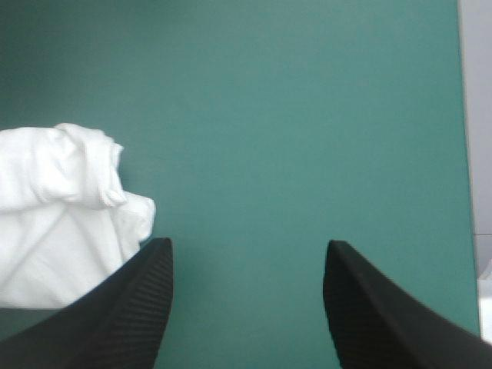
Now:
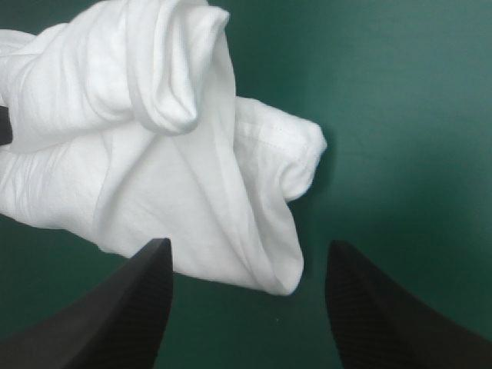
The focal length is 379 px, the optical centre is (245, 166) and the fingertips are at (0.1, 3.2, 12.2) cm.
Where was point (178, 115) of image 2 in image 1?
[119, 199]
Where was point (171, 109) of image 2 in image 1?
[115, 196]
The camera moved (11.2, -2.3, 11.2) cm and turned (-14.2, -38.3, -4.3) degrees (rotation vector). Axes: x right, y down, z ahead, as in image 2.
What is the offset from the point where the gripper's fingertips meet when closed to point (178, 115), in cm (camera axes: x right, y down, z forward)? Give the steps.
In image 1: (119, 199)
Lens distortion: small
Without the rotation = (119, 199) rotated by (14.2, 38.3, 4.3) degrees = (385, 101)
Parallax in x = 385 - 178 = 207 px
Pixels from centre = 385 - 245 = 140 px
Depth = (focal length * move right - pixels from centre * move ahead) / parallax = (379 * 11.2 - 140 * 11.2) / 207 = (4244.8 - 1568) / 207 = 2676.8 / 207 = 12.9 cm
Right of the camera = (x - centre x) * depth / focal length = (178 - 245) * 12.9 / 379 = -2.3 cm
Down from the camera = (y - centre y) * depth / focal length = (115 - 166) * 12.9 / 379 = -1.7 cm
From the fingertips = (right, down, depth) - fingertips = (-2.3, -1.7, 12.9) - (0.1, 3.2, 12.2) = (-2.4, -4.9, 0.7) cm
Between the fingers? no
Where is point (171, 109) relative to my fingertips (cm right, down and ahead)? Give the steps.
In image 1: (115, 196)
Lens distortion: small
Without the rotation = (115, 196) rotated by (14.2, 38.3, 4.3) degrees = (381, 98)
Parallax in x = 381 - 171 = 210 px
Pixels from centre = 381 - 245 = 136 px
Depth = (focal length * move right - pixels from centre * move ahead) / parallax = (379 * 11.2 - 136 * 11.2) / 210 = (4244.8 - 1523.2) / 210 = 2721.6 / 210 = 13.0 cm
Right of the camera = (x - centre x) * depth / focal length = (171 - 245) * 13.0 / 379 = -2.5 cm
Down from the camera = (y - centre y) * depth / focal length = (109 - 166) * 13.0 / 379 = -2.0 cm
From the fingertips = (right, down, depth) - fingertips = (-2.5, -2.0, 13.0) - (0.1, 3.2, 12.2) = (-2.6, -5.2, 0.8) cm
Between the fingers? no
